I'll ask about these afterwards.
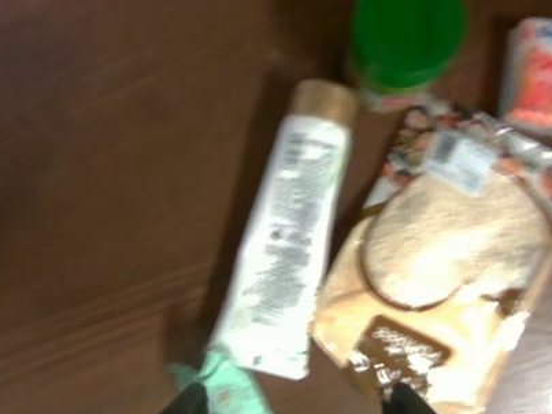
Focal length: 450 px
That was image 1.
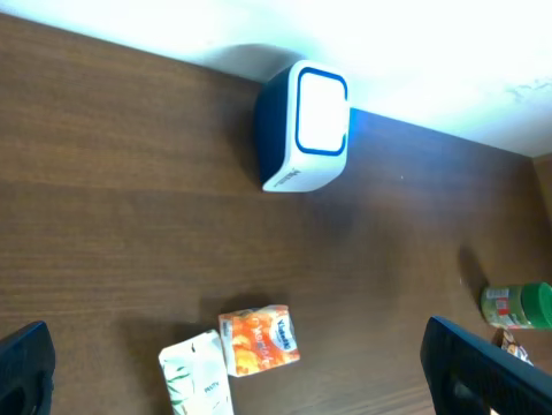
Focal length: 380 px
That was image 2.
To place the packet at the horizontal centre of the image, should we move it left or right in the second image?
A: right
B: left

A

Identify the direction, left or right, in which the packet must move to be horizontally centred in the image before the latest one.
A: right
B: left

B

